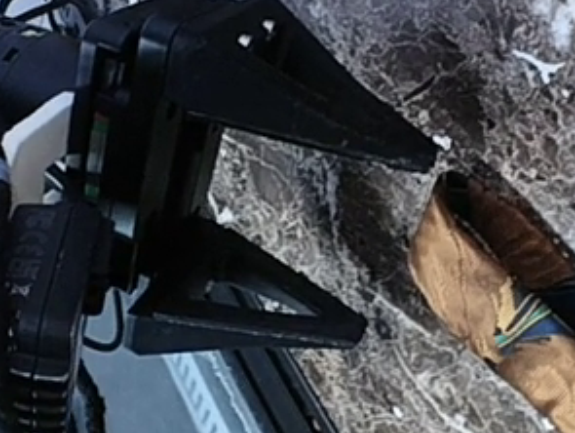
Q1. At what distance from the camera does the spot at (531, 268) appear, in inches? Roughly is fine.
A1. 7 in

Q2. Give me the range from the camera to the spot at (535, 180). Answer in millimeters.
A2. 185 mm

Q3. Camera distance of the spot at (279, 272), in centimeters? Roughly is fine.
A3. 24 cm

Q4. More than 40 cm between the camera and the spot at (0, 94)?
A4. no

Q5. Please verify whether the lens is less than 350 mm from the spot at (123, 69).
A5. yes

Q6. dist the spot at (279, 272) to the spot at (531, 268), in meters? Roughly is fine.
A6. 0.09 m

